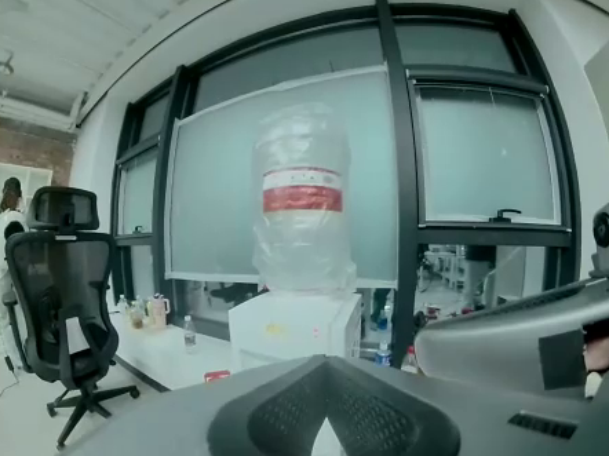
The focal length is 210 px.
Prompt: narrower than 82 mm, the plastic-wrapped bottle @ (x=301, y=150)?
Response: no

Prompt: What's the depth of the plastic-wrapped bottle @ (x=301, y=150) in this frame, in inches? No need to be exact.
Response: 18 in

